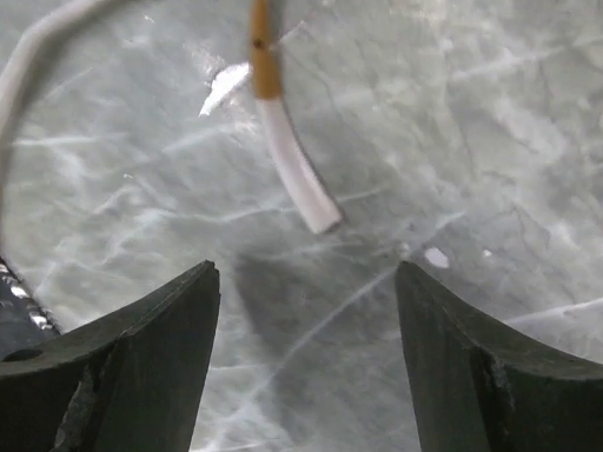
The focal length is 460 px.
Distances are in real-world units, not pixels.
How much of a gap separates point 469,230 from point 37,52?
0.159 metres

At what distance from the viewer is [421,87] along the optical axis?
13.7 cm

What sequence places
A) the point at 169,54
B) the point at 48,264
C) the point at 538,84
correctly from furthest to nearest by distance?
the point at 48,264 > the point at 169,54 > the point at 538,84

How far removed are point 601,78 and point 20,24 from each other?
18.9cm

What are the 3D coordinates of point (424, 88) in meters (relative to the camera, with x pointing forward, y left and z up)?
(0.137, -0.037, 0.041)

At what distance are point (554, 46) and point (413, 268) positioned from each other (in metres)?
0.075

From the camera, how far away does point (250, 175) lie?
0.155m

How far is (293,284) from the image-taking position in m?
0.159

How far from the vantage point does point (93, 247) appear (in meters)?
0.174

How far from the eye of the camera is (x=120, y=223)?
0.169 meters

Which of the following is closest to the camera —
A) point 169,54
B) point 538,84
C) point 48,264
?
point 538,84

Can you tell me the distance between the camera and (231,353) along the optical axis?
170 millimetres

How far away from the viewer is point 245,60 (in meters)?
0.148

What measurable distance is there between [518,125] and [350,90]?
52 millimetres

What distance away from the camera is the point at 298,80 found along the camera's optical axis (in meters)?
0.145

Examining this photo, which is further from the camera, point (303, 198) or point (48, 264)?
point (48, 264)

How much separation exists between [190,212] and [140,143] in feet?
0.096

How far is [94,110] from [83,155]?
0.017 m

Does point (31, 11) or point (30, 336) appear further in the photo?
point (30, 336)

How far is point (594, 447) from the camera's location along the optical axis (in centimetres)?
4.5

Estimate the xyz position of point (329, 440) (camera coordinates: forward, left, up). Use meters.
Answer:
(0.168, -0.010, -0.078)

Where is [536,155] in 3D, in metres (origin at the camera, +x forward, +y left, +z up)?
(0.134, -0.070, 0.021)

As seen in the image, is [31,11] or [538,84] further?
[31,11]
